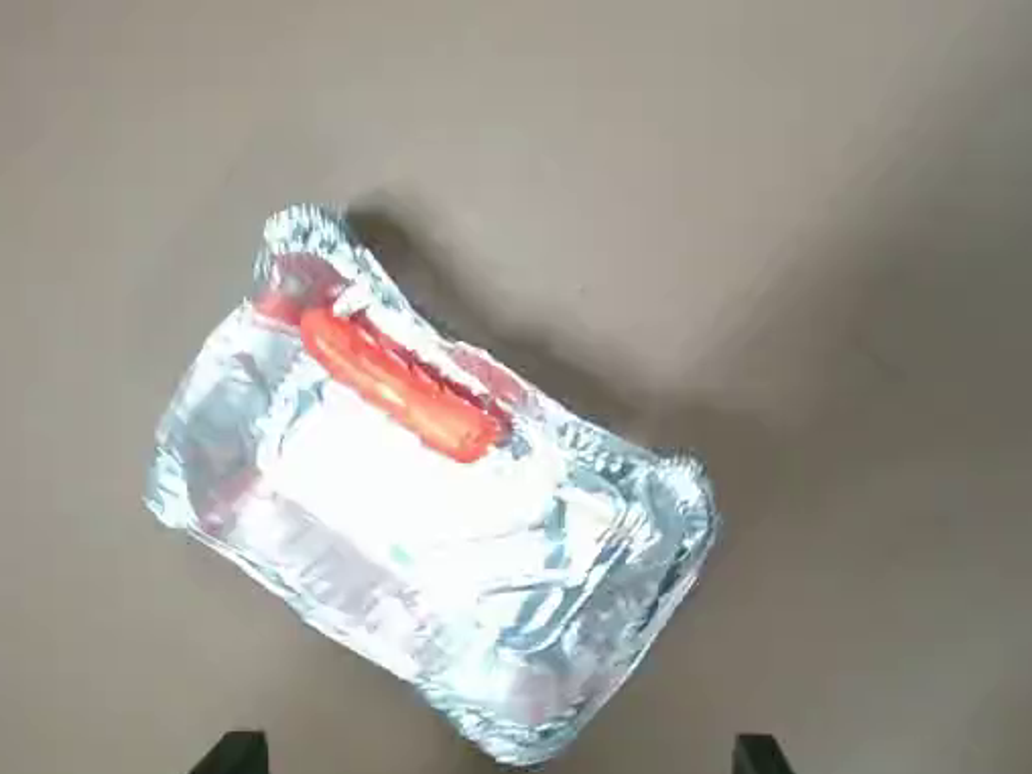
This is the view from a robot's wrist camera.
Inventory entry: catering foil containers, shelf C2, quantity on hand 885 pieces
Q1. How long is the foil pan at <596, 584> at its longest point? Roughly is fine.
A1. Somewhere around 234 mm.

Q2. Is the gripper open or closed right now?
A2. The gripper is open.

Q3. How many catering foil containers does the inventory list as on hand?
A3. 885 pieces

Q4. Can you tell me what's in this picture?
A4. A shiny foil tray with a reddish-orange sausage-like item in it sits on a plain brownish surface, with two dark gripper tips at the bottom edge.

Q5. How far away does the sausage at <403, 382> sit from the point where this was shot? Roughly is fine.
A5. 337 mm, roughly.

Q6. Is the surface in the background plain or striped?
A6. Plain

